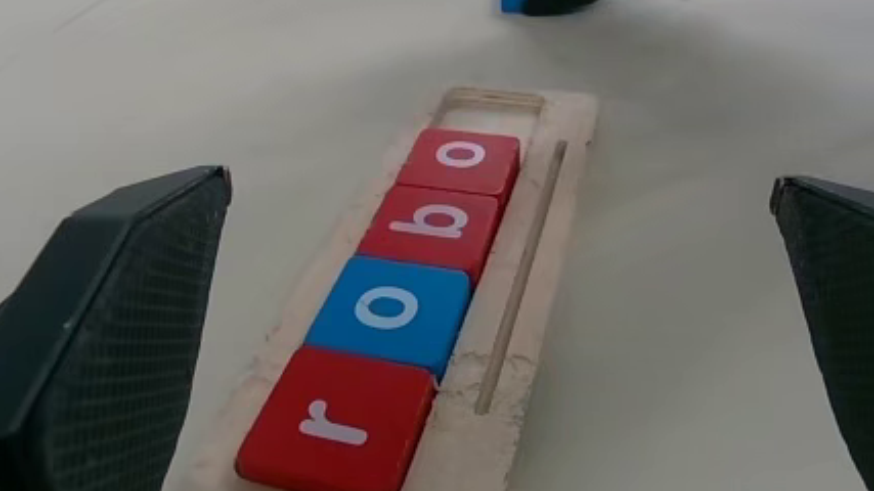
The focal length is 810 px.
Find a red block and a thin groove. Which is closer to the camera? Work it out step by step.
Red block: pixel (334, 432), depth ≈ 15.6 cm
Thin groove: pixel (561, 146), depth ≈ 26.1 cm
Comparison: 15.6 < 26.1
Closer to the camera: red block
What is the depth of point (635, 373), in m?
0.187
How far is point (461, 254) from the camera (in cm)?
20.4
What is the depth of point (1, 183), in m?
0.264
